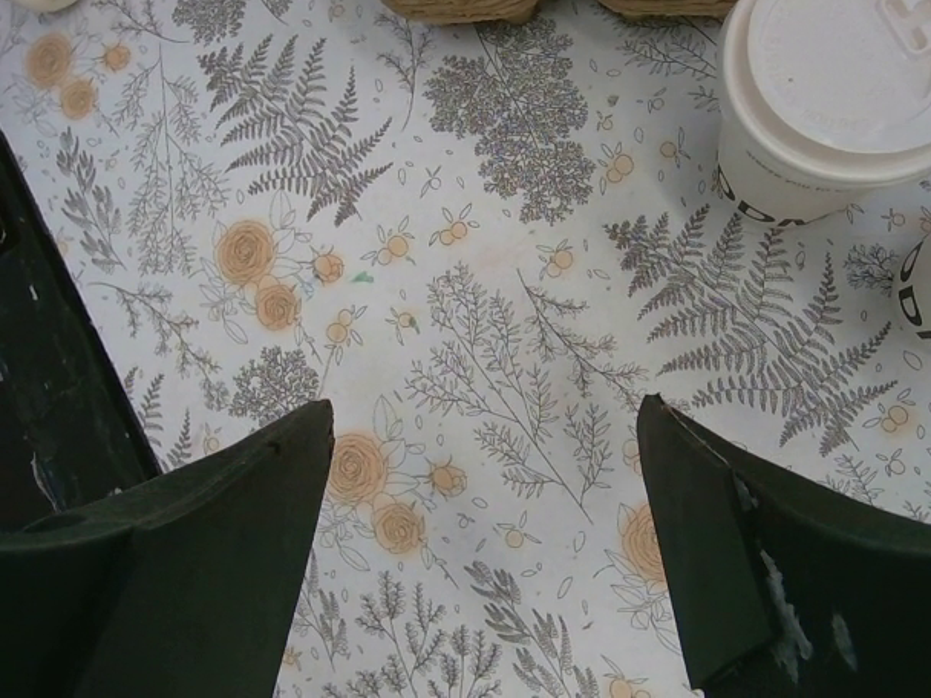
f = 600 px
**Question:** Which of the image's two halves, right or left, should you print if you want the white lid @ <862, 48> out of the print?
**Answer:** left

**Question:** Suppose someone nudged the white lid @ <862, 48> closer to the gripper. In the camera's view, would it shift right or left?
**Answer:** left

